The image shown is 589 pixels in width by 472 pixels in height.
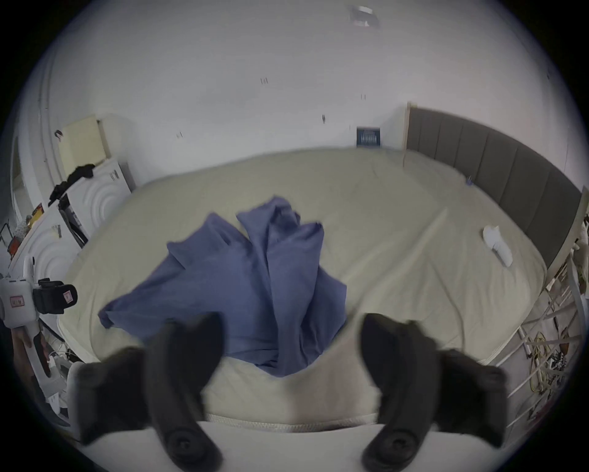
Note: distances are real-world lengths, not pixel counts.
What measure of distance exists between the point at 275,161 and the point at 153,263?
69.1 centimetres

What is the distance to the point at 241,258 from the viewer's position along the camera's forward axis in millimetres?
328

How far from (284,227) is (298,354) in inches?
9.77

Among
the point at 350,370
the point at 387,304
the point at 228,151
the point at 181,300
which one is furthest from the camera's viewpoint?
the point at 228,151

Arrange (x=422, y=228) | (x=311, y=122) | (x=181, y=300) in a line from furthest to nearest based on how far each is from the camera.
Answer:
1. (x=311, y=122)
2. (x=422, y=228)
3. (x=181, y=300)

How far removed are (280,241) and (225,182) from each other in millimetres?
504

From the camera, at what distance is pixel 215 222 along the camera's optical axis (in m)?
0.43

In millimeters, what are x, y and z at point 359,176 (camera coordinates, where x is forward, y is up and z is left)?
(590, 221, -240)

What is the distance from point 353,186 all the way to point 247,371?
54.8cm

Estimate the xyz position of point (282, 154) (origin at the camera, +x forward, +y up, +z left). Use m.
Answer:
(0.918, 0.462, 0.070)

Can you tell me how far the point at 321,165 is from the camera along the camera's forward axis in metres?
0.70

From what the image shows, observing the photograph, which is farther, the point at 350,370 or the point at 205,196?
the point at 205,196

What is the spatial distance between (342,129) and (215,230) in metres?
1.02

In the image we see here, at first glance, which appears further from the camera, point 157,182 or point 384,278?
point 157,182

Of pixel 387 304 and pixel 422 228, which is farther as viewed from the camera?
pixel 422 228

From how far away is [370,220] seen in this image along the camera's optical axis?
1.296 feet

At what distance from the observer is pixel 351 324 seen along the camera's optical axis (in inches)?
8.84

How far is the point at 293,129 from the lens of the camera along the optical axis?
3.171ft

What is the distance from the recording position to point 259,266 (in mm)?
304

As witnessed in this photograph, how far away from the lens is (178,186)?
0.76 m

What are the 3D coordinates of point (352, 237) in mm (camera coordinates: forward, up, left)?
(359, -2, -124)

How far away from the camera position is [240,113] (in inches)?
34.42

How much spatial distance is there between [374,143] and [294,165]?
69.5 cm
